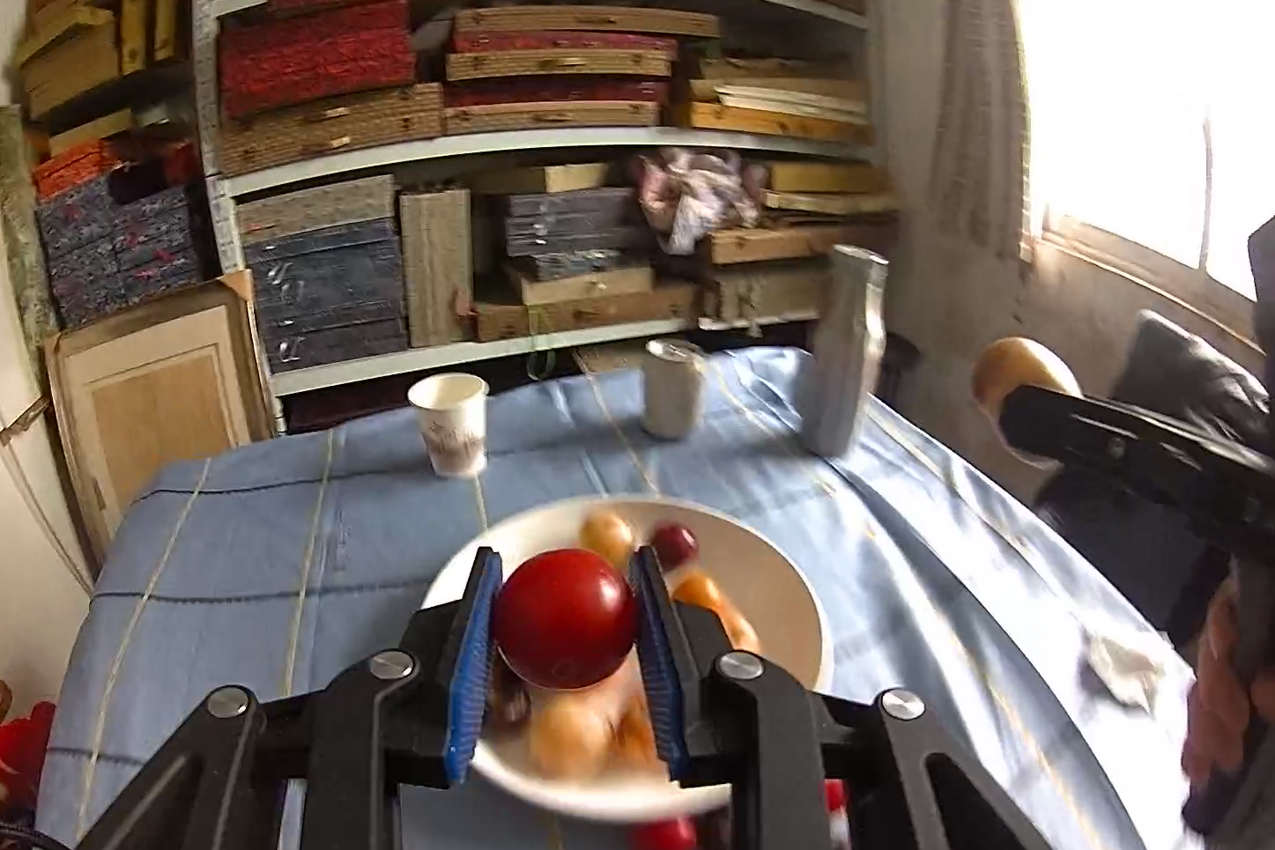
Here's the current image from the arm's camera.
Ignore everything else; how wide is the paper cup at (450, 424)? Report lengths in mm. About 64 mm.
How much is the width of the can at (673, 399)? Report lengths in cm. It's about 5.9 cm across.
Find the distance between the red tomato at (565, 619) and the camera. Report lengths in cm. I'd say 9.8 cm.
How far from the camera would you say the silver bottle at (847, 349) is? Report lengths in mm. 468 mm or so.
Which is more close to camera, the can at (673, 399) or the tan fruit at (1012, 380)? The tan fruit, by the look of it.
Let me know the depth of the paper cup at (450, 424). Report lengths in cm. Looks like 48.4 cm.
